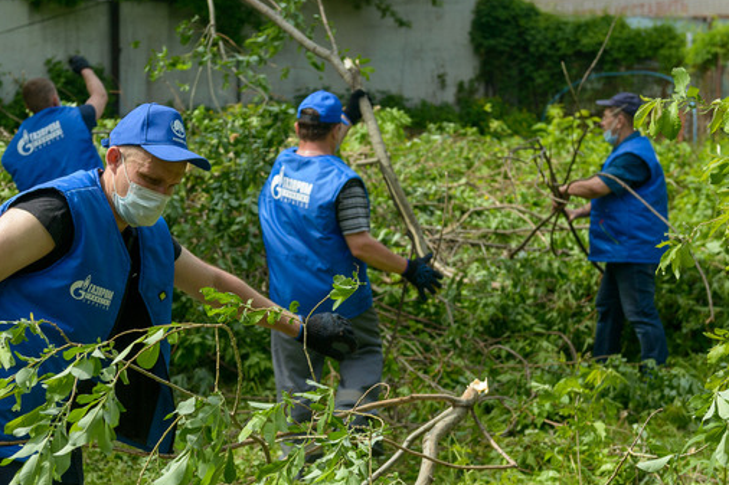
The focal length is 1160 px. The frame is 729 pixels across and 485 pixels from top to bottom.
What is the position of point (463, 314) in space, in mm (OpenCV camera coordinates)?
(534, 396, 6342)

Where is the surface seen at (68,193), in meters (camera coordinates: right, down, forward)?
(-0.74, -0.12, 2.85)

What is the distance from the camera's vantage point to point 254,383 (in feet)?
20.8

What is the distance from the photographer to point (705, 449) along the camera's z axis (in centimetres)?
285

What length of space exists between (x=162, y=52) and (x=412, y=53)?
1911cm

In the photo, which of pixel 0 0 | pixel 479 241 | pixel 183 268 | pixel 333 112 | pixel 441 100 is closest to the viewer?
pixel 183 268

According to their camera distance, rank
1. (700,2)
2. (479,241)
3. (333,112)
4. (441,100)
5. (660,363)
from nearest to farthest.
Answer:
(333,112)
(660,363)
(479,241)
(441,100)
(700,2)

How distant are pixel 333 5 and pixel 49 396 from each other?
2332cm

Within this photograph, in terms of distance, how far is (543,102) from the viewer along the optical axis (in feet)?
83.6

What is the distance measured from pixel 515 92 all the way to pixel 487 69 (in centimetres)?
78

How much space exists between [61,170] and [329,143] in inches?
64.7

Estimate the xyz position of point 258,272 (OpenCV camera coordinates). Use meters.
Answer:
(-0.59, 0.17, 6.38)

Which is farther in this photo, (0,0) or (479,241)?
(0,0)

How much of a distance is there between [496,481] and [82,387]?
2415 millimetres

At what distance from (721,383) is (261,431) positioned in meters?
1.21

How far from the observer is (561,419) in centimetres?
522

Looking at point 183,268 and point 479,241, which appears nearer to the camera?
point 183,268

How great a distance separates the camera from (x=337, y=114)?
483 centimetres

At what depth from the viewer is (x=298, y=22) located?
6.45 meters

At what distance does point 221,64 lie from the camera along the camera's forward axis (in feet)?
21.2

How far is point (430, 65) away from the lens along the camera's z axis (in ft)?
83.7

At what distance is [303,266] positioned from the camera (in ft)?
15.6

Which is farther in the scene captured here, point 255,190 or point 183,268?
point 255,190
